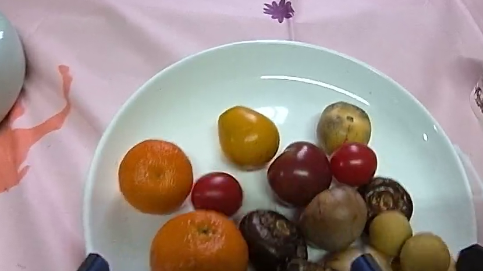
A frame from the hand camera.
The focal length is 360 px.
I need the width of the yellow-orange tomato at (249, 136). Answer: ~41 mm
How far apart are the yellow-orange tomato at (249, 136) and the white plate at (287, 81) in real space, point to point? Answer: ~76 mm
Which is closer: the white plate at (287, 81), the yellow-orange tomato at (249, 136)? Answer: the yellow-orange tomato
